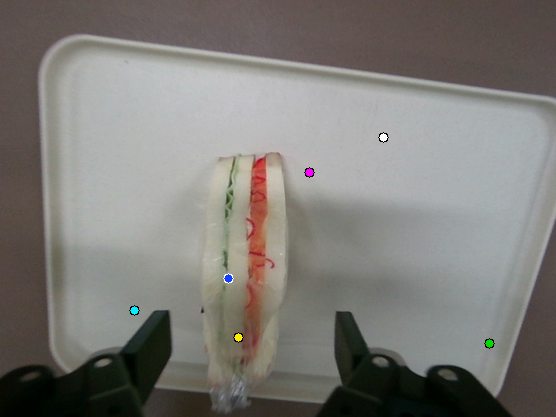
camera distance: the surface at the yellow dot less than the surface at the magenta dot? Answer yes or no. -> Yes.
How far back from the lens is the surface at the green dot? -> 28.8 cm.
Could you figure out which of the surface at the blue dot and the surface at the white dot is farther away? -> The surface at the white dot.
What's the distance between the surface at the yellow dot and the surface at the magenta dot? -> 13.0 cm.
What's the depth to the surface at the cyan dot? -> 27.7 cm.
